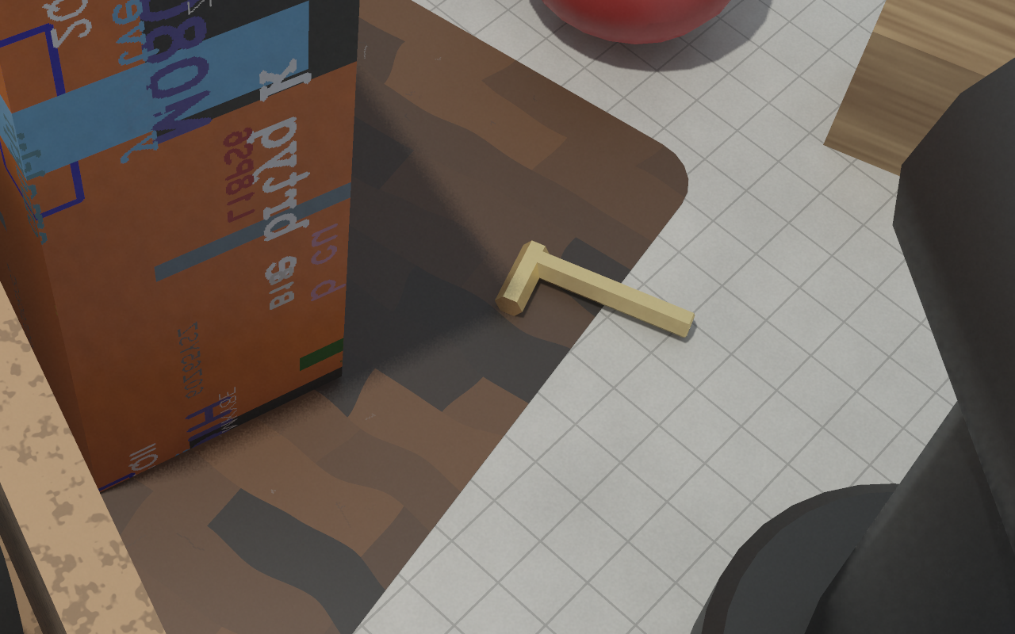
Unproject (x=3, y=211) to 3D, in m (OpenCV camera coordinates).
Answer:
(-0.099, -0.021, 0.320)

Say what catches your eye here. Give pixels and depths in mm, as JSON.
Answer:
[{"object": "block", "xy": [918, 74], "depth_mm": 428}]

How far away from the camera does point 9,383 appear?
260 millimetres

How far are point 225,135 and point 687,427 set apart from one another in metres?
0.157

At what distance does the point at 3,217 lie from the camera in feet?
1.062

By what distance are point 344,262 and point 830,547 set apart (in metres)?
0.123

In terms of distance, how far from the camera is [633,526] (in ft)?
1.288

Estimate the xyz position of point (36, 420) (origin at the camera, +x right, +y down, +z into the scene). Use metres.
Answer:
(-0.074, 0.016, 0.257)

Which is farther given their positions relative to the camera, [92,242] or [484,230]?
[484,230]

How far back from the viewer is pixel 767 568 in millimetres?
352

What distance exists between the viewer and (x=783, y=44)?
0.482 m

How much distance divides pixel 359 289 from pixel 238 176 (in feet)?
0.358

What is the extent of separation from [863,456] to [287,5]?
0.659ft

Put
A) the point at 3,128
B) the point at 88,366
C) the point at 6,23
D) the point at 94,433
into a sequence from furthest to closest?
the point at 94,433
the point at 88,366
the point at 3,128
the point at 6,23

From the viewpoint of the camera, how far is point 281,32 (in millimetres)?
287

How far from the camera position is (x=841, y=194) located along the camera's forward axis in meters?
0.454

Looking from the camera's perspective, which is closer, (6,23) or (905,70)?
(6,23)

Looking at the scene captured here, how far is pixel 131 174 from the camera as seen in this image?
29.4 centimetres
